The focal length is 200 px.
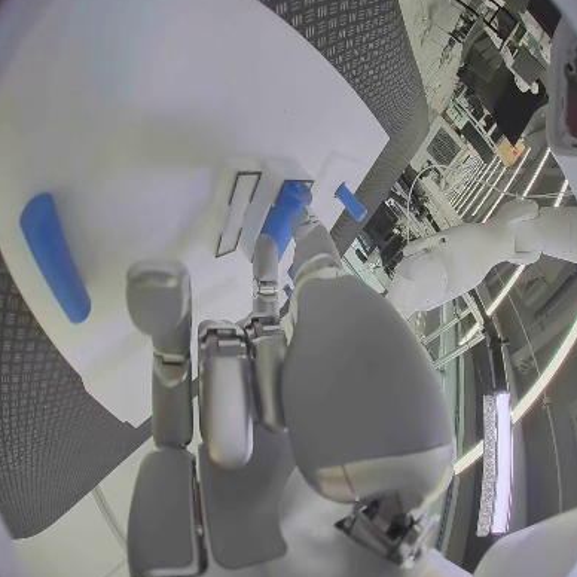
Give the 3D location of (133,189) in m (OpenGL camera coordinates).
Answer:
(-0.069, 0.035, -0.070)

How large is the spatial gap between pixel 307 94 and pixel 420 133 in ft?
1.490

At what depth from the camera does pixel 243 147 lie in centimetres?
10.2

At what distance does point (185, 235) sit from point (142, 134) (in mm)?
59

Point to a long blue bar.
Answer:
(52, 253)

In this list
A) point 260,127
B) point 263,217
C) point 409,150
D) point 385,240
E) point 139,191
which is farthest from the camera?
point 385,240

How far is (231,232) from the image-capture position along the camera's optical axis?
5.09 inches

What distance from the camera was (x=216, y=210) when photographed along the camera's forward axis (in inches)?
4.59

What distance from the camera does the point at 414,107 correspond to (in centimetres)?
24.2

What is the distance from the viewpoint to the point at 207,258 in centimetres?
14.3

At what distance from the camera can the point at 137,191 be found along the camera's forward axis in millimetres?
72

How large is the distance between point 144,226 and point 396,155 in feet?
1.448

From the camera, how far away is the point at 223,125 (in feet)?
0.276

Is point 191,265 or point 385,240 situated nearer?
point 191,265

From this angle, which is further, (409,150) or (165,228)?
(409,150)

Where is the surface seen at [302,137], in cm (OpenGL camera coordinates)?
(0.9, 8.9, -13.1)

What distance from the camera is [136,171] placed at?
6.6cm

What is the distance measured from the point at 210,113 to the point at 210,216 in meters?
0.053
